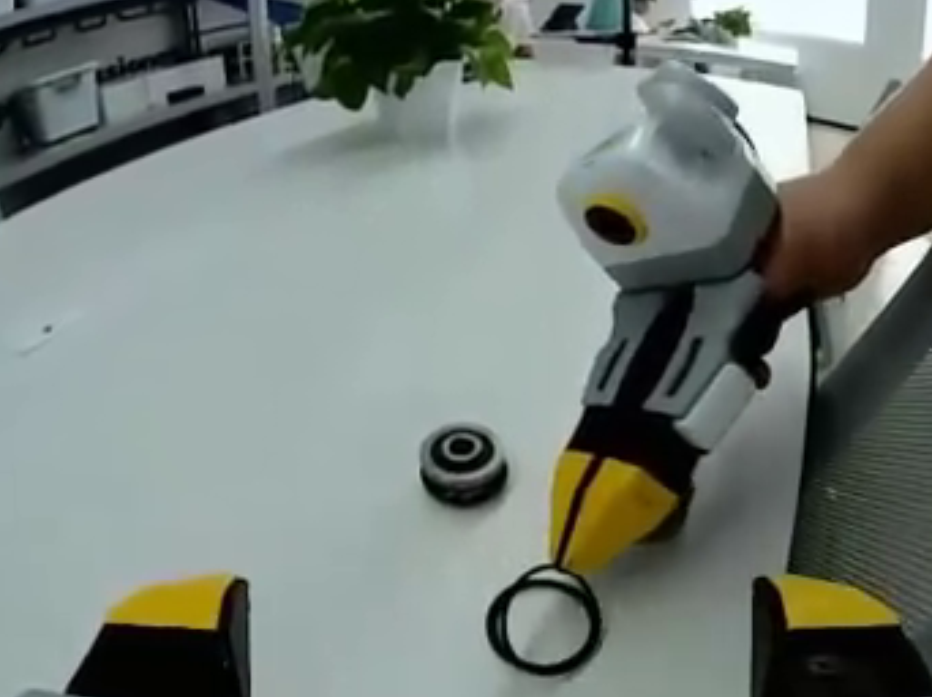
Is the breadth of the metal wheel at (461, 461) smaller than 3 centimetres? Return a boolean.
False
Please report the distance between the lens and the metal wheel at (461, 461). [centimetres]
26.7 centimetres
